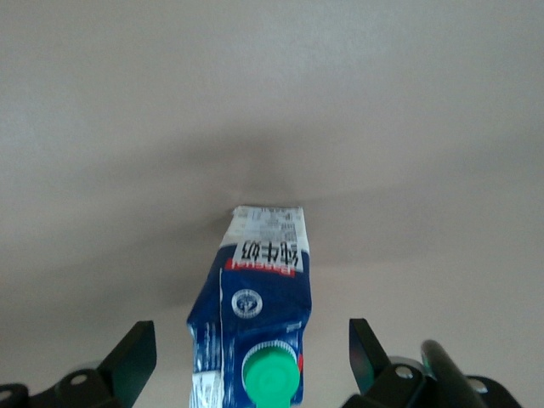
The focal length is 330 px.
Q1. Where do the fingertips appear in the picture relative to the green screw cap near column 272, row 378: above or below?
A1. above

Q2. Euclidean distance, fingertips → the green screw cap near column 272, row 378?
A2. 1.5 inches

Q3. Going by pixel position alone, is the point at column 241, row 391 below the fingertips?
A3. yes

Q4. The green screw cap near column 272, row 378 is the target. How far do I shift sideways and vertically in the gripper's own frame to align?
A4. 0.4 inches right; 1.4 inches down

